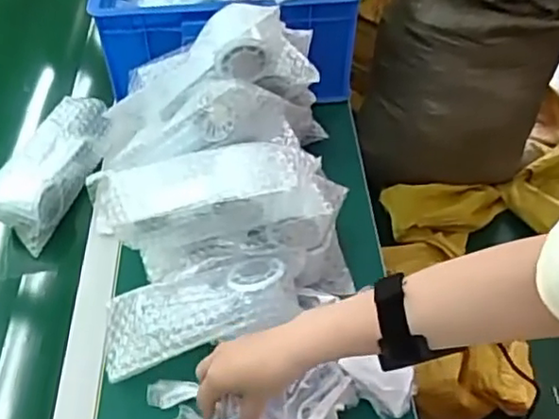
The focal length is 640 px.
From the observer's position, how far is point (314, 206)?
1.945ft

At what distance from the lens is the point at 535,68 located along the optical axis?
161.3 centimetres

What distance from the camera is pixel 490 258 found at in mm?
462

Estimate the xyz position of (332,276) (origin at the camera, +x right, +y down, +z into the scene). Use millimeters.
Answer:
(56, 71, 679)

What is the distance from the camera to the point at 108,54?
0.84 m

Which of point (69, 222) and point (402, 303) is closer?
point (402, 303)

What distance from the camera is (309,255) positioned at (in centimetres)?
65.5

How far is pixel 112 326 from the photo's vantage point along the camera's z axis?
63.0 cm

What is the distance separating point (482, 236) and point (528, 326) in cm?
127.5

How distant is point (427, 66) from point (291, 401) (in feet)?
4.04

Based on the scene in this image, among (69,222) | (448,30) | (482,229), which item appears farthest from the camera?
(482,229)

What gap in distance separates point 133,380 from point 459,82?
1231 millimetres

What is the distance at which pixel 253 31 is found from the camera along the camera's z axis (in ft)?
2.10

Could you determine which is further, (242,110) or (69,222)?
(69,222)

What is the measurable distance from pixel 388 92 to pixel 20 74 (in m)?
1.00

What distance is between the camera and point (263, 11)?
25.04 inches

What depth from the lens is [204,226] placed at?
2.033ft

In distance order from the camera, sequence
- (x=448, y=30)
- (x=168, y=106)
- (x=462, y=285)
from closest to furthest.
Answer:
(x=462, y=285) < (x=168, y=106) < (x=448, y=30)

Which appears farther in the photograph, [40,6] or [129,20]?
[40,6]

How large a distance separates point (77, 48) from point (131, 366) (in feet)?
4.72

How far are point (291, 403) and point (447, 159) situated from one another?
1.32 meters

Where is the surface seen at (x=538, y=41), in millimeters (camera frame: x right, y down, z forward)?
(613, -396, 1567)

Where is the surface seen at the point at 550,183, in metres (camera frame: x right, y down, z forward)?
(0.727, -0.068, 1.758)
